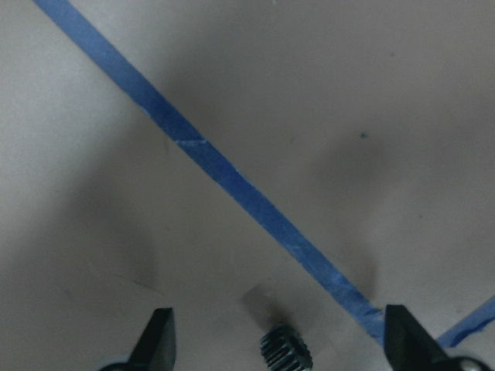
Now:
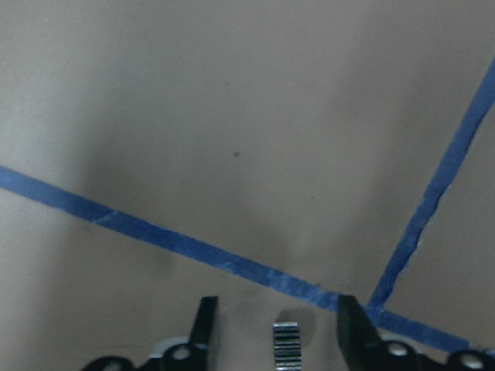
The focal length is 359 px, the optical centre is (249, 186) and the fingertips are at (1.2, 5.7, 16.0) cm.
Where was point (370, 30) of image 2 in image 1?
out of view
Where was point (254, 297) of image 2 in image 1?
[306, 294]
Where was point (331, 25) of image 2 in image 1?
out of view
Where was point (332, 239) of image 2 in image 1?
[418, 271]
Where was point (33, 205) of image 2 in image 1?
[119, 95]
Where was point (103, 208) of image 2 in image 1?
[193, 131]
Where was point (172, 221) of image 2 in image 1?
[259, 177]
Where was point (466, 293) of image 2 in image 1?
out of view
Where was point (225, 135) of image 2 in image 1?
[362, 110]
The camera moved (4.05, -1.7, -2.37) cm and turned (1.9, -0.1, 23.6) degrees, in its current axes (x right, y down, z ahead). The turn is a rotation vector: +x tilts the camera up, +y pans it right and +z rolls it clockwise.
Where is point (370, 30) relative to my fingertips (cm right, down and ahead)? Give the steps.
In image 1: out of view, so can't triangulate
Depth by eye ~ 15.6 cm
Right of the camera = (x - centre x) * depth / focal length = (370 - 249) * 15.6 / 359 = 5.3 cm
Down from the camera = (y - centre y) * depth / focal length = (30 - 186) * 15.6 / 359 = -6.8 cm
Offset = (right, down, depth) - fingertips = (5.3, -6.8, 15.6) - (1.2, 5.7, 16.0) = (4.1, -12.5, -0.4) cm
Would the fingertips close on that exact spot? no
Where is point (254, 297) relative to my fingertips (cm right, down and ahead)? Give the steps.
In image 1: (306, 294)
Lens distortion: small
With the camera's turn undone = (306, 294) rotated by (-1.9, 0.1, -23.6) degrees = (348, 274)
Parallax in x = 348 - 254 = 94 px
Pixels from centre = 348 - 249 = 99 px
Depth = (focal length * move right - pixels from centre * move ahead) / parallax = (359 * 4.05 - 99 * (-2.37)) / 94 = (1453.95 - (-234.63)) / 94 = 1688.58 / 94 = 18.0 cm
Right of the camera = (x - centre x) * depth / focal length = (254 - 249) * 18.0 / 359 = 0.3 cm
Down from the camera = (y - centre y) * depth / focal length = (297 - 186) * 18.0 / 359 = 5.6 cm
Offset = (right, down, depth) - fingertips = (0.3, 5.6, 18.0) - (1.2, 5.7, 16.0) = (-0.9, -0.1, 2.0) cm
Would the fingertips close on that exact spot? no
